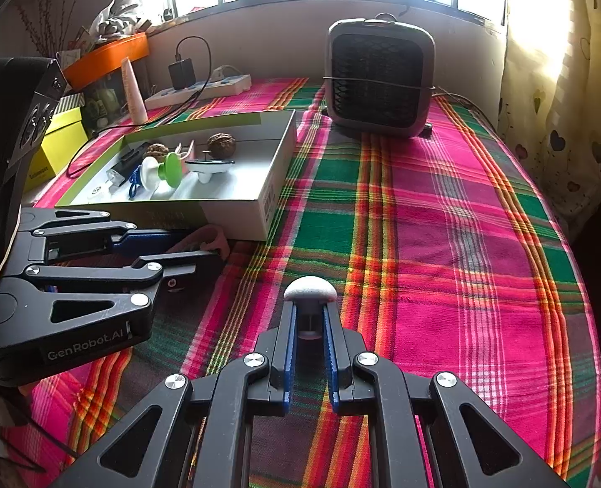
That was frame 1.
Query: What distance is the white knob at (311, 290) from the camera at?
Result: 11.8 cm
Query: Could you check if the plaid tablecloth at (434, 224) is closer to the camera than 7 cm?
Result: nope
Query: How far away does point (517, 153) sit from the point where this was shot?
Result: 45.7 cm
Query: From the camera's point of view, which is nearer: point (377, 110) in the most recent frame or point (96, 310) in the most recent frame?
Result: point (96, 310) in the most recent frame
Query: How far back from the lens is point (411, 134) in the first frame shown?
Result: 24.1 cm
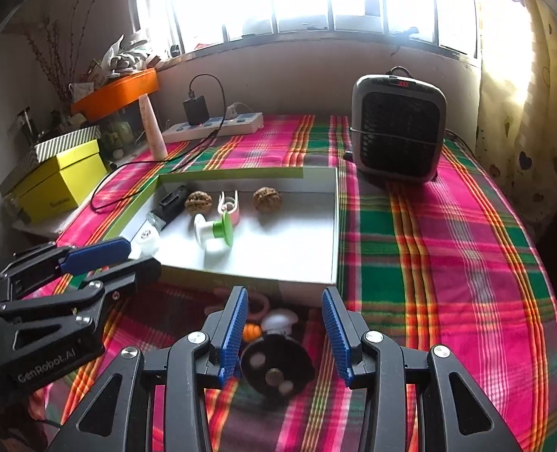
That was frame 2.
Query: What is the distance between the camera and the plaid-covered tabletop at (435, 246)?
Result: 18.9 cm
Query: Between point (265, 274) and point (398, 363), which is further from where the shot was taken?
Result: point (265, 274)
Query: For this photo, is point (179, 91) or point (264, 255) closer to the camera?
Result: point (264, 255)
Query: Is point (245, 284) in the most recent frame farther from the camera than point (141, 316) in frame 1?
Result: yep
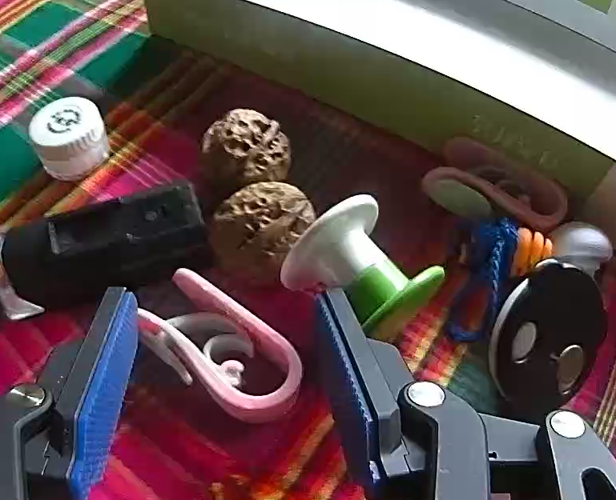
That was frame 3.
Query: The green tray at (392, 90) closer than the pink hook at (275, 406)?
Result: nope
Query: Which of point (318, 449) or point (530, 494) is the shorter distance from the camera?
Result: point (530, 494)
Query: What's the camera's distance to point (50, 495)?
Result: 6.3 cm
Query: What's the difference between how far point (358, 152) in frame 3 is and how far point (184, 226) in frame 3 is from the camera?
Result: 4.3 cm
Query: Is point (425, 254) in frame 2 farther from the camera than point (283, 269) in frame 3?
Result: yep
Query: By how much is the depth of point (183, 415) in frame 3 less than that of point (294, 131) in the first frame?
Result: 11.0 cm
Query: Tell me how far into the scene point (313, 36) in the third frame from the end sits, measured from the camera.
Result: 43.4 cm
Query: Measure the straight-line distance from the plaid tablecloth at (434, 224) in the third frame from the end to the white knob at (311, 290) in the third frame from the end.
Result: 11.0 cm
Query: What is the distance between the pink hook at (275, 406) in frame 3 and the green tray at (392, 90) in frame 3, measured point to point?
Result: 11.1 cm
